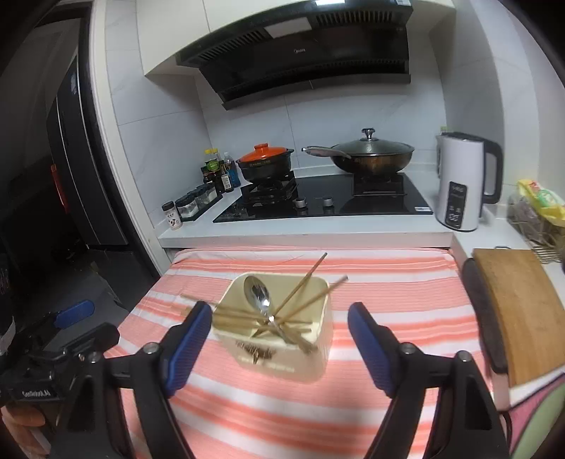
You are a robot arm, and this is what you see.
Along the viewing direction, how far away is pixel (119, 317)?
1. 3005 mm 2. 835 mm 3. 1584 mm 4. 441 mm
3
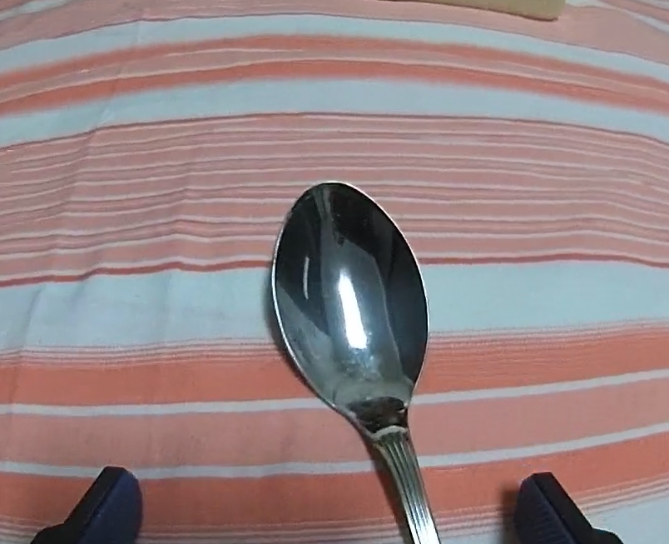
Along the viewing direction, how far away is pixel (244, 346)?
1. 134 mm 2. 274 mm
1
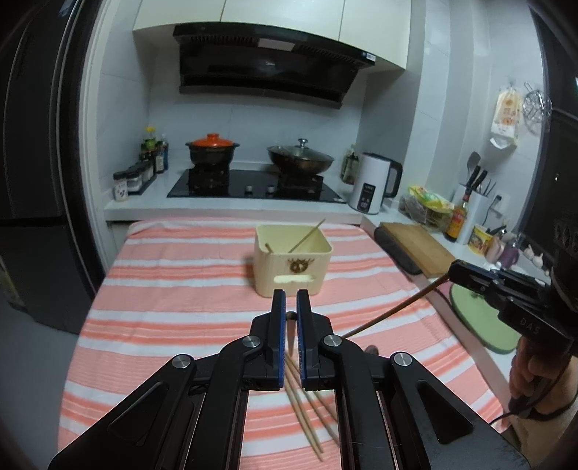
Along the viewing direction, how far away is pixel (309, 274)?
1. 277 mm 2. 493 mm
2
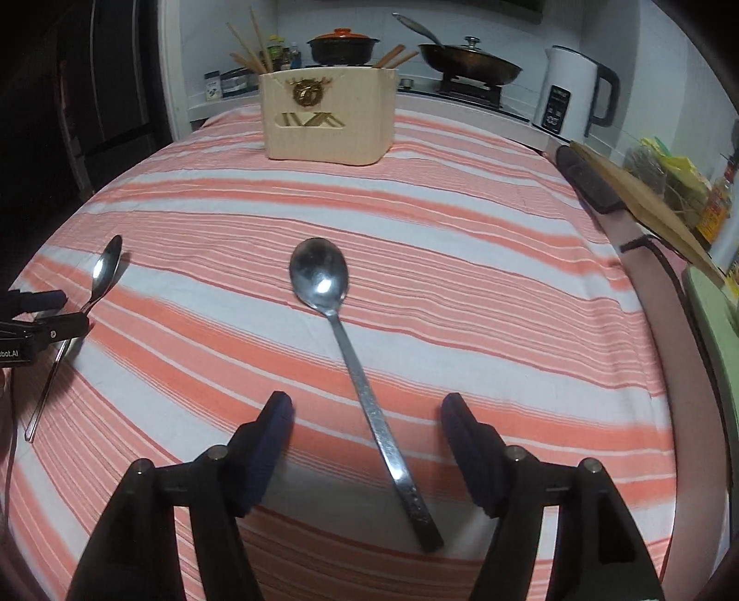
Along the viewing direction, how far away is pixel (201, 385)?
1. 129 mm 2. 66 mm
1
